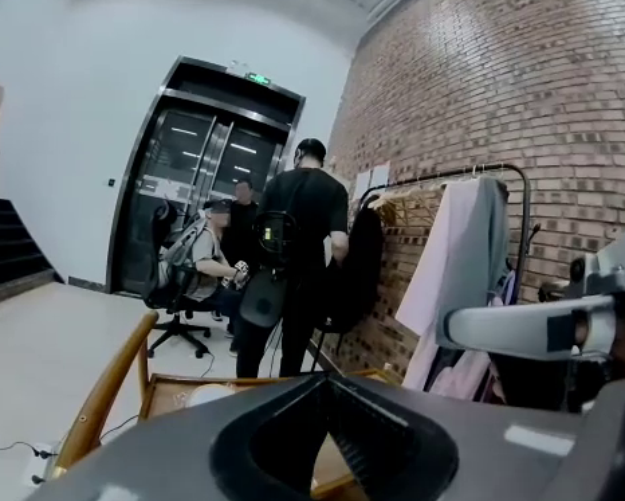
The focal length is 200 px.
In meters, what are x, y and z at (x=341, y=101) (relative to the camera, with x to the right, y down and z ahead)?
(0.435, -2.416, 2.940)

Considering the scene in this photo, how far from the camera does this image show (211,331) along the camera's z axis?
73.57 inches

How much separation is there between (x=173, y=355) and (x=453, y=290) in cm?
181.4

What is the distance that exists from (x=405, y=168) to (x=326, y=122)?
84.51 inches

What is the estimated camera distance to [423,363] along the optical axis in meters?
0.586

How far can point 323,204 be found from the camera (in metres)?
0.976

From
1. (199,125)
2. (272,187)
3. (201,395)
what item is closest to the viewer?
(201,395)

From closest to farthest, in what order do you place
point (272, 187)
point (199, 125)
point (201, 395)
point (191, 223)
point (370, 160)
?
point (201, 395) → point (272, 187) → point (191, 223) → point (370, 160) → point (199, 125)

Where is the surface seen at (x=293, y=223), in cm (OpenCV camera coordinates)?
(-8.9, -12.4, 92.9)

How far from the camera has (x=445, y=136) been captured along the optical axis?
1.107 metres

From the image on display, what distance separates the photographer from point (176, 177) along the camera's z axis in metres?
2.335

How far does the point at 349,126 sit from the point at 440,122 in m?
1.516

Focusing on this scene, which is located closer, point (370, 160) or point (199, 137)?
point (370, 160)

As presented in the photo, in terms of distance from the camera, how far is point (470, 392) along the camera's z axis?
0.385m

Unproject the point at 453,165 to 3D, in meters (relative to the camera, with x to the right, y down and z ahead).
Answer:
(0.825, -0.527, 1.028)

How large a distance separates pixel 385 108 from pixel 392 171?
84.9 centimetres

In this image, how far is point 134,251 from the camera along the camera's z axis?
84.49 inches

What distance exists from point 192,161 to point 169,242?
5.223ft

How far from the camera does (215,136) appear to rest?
2.495 metres

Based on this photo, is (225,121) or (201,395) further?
(225,121)

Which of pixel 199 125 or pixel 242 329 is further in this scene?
pixel 199 125

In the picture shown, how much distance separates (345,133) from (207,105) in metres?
1.831

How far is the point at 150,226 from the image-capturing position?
1.216 m
